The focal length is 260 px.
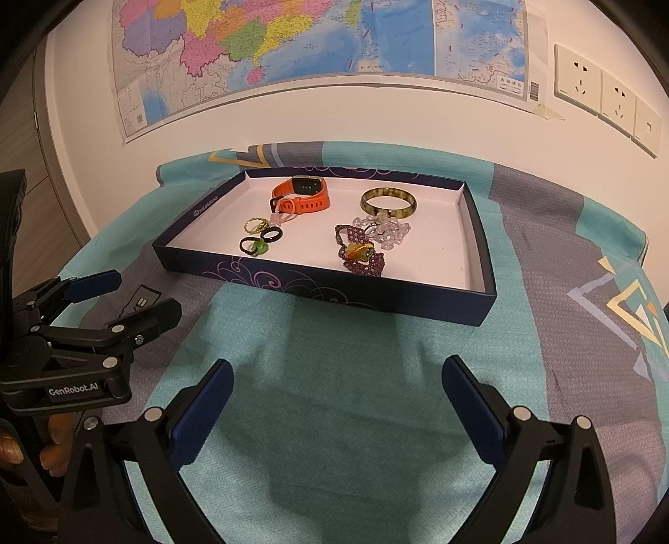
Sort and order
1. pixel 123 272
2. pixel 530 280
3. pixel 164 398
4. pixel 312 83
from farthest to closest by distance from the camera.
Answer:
1. pixel 312 83
2. pixel 123 272
3. pixel 530 280
4. pixel 164 398

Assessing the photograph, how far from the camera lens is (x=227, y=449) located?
0.364ft

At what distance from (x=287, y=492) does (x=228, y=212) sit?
0.972 feet

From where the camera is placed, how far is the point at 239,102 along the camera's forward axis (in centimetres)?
33.6

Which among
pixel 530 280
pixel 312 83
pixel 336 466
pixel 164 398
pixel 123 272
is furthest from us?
pixel 312 83

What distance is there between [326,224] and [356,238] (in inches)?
1.88

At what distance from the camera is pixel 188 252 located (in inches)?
7.53

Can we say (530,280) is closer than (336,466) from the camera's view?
No

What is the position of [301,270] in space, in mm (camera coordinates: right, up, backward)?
(-23, 12, -165)

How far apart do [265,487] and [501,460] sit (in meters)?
0.108

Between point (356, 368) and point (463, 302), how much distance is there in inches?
3.01

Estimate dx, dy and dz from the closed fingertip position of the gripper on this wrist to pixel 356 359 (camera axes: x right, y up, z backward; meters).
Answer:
(0.011, -0.005, -0.019)

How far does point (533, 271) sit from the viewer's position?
18.8 cm

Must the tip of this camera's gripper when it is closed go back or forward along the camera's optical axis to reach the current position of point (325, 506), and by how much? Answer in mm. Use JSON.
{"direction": "back", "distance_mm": 40}

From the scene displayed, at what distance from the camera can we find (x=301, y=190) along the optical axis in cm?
29.9

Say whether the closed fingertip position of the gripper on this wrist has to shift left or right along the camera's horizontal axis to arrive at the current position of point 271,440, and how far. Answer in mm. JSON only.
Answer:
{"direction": "left", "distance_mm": 35}

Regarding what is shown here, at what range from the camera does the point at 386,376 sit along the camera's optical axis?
13.9 centimetres

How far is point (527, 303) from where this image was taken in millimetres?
164

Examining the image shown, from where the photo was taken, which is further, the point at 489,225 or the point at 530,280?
the point at 489,225

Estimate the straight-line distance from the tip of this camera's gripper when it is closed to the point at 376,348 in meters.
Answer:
0.033

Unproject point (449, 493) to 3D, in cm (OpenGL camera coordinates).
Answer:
(5.5, -10.0, -8.7)

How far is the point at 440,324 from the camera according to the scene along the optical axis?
16.0 cm

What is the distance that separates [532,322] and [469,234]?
103 millimetres

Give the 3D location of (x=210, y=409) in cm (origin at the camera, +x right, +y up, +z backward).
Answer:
(-4.6, -4.4, -7.8)

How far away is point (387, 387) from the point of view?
0.134 meters

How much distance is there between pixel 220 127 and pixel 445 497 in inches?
22.50

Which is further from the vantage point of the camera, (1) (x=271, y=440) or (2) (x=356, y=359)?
(2) (x=356, y=359)
